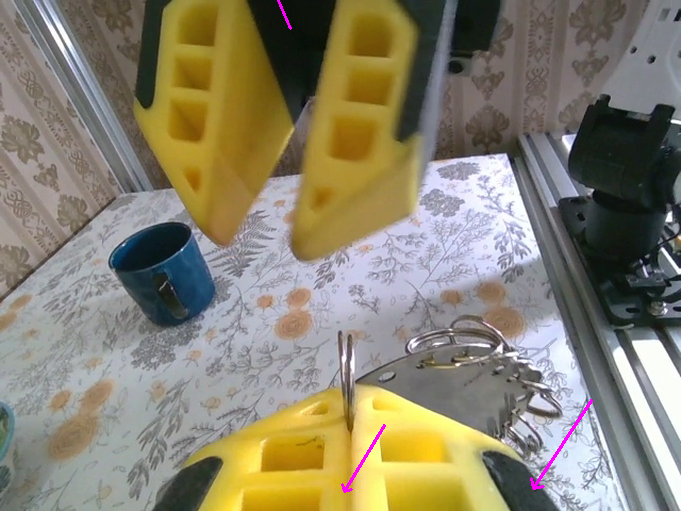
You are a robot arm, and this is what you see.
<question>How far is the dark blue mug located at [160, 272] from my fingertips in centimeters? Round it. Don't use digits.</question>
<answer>thirty-six centimetres</answer>
